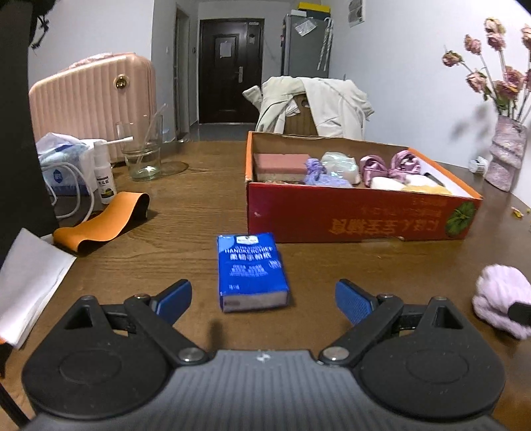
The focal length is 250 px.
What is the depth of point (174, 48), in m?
2.586
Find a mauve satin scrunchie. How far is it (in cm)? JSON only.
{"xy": [404, 162], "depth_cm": 39.7}
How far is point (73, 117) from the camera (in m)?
0.356
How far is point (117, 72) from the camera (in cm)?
34.7
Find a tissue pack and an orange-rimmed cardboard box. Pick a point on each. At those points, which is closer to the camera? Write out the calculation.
Tissue pack: at (251, 274), depth ~ 19.2 cm
Orange-rimmed cardboard box: at (297, 213), depth ~ 24.3 cm
Compare the depths: 19.2 < 24.3
Closer to the camera: tissue pack
